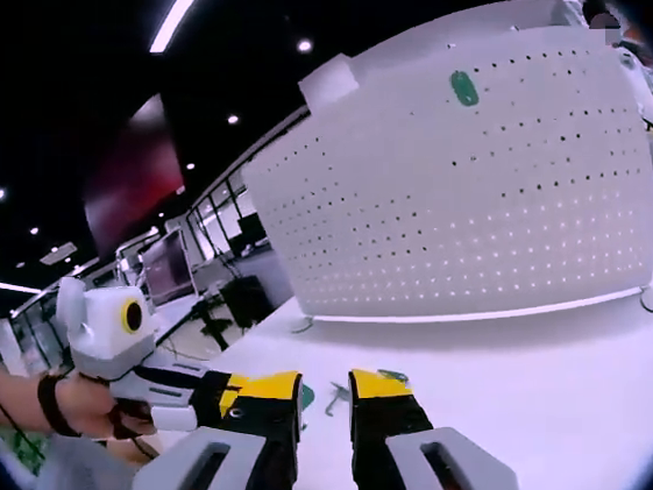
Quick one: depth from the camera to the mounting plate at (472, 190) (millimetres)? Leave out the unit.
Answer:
263
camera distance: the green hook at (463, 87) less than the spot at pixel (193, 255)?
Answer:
yep
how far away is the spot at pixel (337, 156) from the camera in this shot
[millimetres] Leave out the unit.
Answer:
357
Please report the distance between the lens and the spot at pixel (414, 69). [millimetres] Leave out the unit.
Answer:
237
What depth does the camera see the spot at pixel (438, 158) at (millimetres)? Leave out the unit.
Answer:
273
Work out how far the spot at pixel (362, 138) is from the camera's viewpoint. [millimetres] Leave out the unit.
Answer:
322
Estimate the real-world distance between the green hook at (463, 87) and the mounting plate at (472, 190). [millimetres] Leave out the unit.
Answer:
132
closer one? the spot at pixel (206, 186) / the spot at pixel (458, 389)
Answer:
spot at pixel (458, 389)
